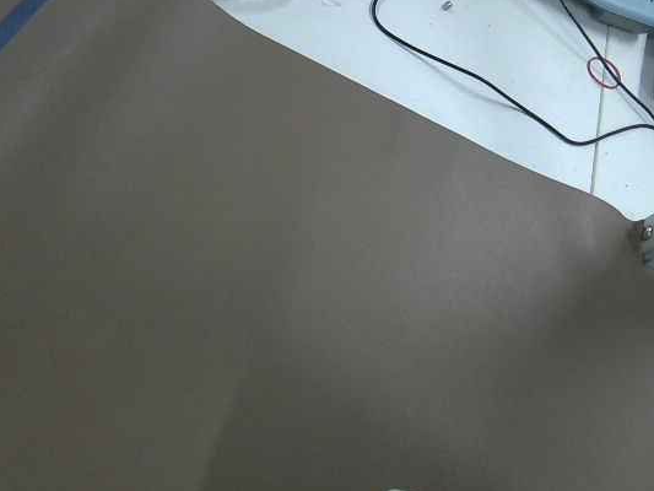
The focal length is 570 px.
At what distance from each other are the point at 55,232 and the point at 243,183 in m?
0.087

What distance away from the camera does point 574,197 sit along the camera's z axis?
0.349 metres

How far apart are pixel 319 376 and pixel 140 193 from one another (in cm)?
11.8

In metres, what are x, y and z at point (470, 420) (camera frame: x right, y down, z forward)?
(0.068, 0.083, 0.271)

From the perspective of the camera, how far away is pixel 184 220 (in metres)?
0.270

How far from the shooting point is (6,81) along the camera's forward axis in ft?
0.894

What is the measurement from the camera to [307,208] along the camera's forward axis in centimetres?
29.2

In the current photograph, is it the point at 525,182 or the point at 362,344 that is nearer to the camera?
the point at 362,344

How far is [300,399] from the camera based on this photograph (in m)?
0.252

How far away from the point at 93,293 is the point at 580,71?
1.753 ft

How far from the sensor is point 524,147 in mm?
511

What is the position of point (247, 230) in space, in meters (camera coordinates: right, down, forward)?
(-0.038, -0.007, 0.277)

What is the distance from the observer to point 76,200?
0.849 feet

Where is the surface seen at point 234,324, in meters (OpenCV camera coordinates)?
(-0.041, 0.035, 0.257)

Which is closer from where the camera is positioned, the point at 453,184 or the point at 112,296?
the point at 112,296

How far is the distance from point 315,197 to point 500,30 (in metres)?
0.381

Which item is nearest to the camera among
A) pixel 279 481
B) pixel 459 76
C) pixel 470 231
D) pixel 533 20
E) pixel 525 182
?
pixel 279 481

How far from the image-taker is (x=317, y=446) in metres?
0.245

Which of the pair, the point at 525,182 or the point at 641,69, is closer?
the point at 525,182

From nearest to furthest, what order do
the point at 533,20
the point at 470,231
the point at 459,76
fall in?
the point at 470,231, the point at 459,76, the point at 533,20

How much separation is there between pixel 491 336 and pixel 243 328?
128 mm

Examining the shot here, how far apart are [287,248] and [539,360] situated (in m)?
0.144

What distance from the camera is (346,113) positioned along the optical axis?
32.5cm
